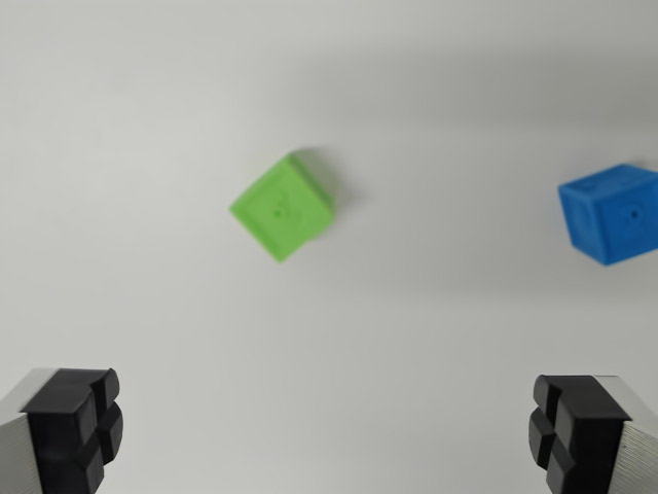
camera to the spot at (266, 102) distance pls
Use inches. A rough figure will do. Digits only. 16
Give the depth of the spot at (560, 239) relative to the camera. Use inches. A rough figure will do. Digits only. 17
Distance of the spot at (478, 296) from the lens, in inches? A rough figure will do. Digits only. 17
